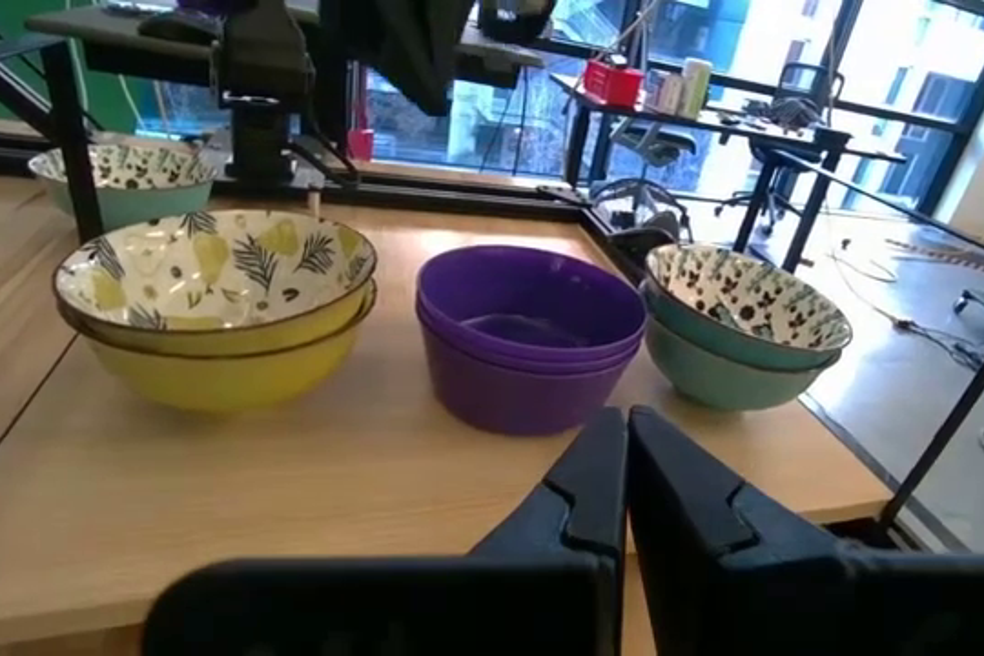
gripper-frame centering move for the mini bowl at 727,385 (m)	right: 0.070; down: 0.081
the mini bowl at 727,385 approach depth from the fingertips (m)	0.186
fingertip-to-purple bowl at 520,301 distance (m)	0.253
